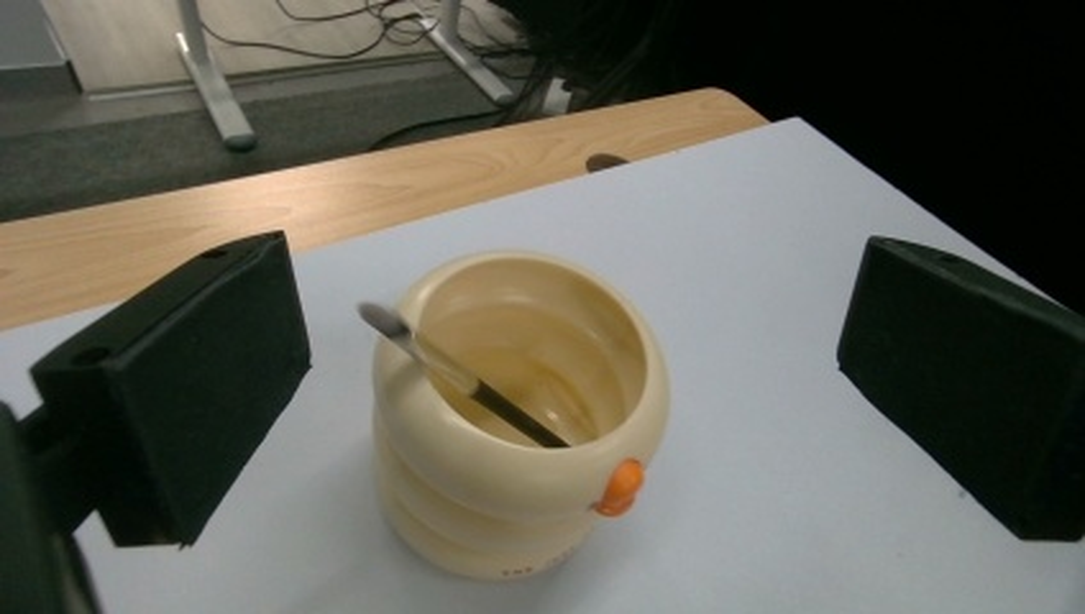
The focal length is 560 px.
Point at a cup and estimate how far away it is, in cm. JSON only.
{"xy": [495, 502], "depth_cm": 16.3}
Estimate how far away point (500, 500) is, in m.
0.162
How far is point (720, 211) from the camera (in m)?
0.443
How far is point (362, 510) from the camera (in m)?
0.232
